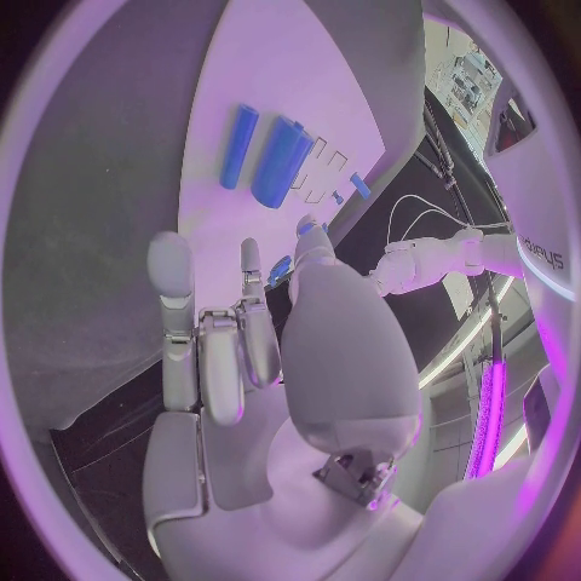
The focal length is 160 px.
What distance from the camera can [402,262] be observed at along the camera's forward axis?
33.5cm

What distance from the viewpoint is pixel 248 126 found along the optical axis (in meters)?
0.08

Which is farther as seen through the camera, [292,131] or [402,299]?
[402,299]

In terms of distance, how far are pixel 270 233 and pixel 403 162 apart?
2.136ft

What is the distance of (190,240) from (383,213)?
826mm

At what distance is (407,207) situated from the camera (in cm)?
60.3

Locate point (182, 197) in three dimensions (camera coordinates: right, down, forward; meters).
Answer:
(-0.078, -0.057, 0.103)

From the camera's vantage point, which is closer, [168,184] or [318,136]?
[168,184]

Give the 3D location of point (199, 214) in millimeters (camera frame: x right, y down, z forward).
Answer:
(-75, -53, 127)

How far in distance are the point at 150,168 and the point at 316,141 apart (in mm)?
140

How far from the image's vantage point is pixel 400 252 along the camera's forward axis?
353mm

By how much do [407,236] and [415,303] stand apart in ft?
1.56

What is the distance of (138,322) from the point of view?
167 mm

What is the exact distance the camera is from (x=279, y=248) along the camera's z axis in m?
0.32

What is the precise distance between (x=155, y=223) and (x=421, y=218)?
91.9cm

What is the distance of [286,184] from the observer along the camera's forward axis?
0.13 m

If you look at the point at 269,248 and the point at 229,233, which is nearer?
the point at 229,233

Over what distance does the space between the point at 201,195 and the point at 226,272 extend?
13.6cm

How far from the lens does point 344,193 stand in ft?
1.01

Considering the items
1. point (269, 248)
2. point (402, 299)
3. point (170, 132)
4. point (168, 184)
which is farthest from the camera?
point (402, 299)

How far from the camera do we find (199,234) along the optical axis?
0.474 feet

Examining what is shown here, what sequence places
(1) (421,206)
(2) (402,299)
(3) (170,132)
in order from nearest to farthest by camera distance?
1. (3) (170,132)
2. (1) (421,206)
3. (2) (402,299)

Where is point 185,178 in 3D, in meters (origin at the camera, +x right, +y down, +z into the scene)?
(-0.070, -0.064, 0.094)
